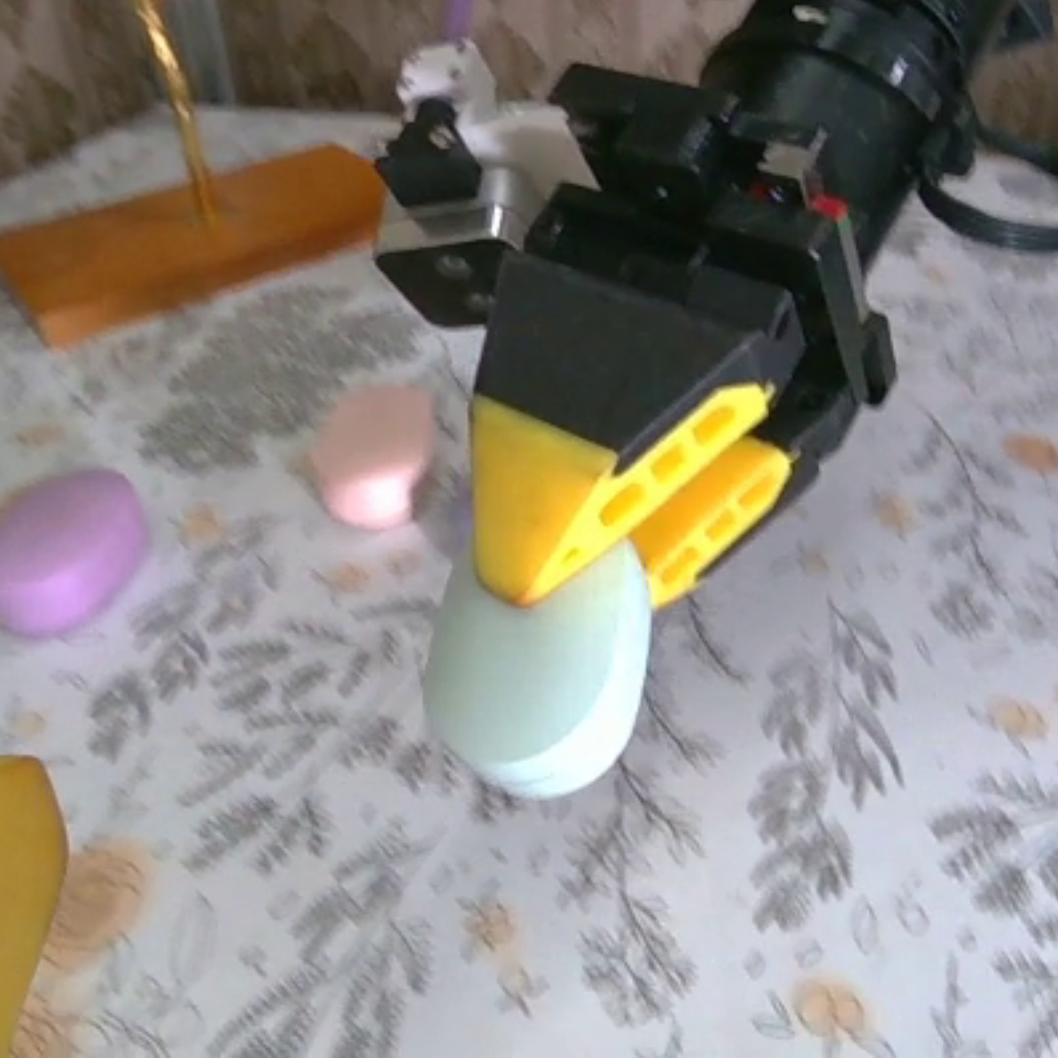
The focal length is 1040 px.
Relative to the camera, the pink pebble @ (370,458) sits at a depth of 34.7 cm.
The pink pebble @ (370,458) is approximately 4.0 cm in width.
